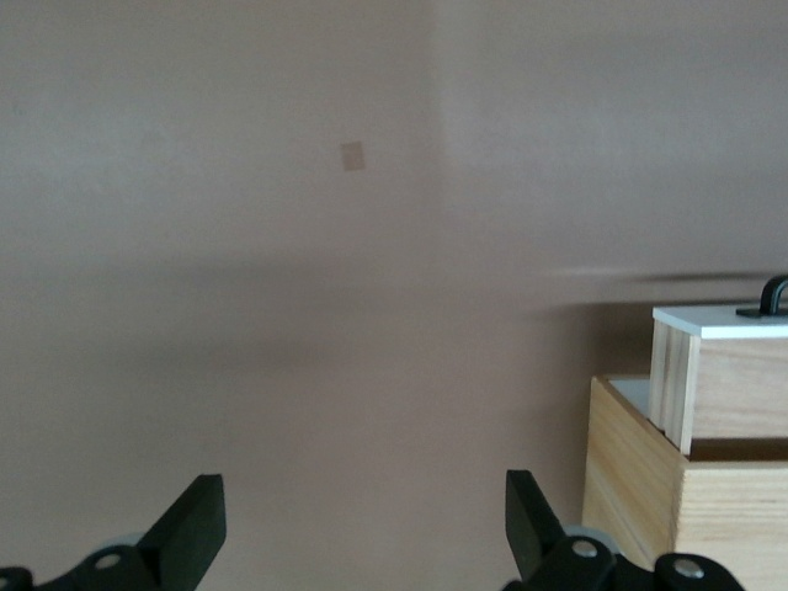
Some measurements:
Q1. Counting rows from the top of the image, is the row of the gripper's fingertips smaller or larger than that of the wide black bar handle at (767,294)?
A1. larger

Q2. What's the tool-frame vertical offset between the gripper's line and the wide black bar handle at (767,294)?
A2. 0.047m up

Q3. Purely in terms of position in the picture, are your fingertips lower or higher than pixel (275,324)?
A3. lower

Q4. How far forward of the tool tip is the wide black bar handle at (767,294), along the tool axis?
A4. 0.232m

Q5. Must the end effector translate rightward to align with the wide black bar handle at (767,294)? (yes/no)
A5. yes

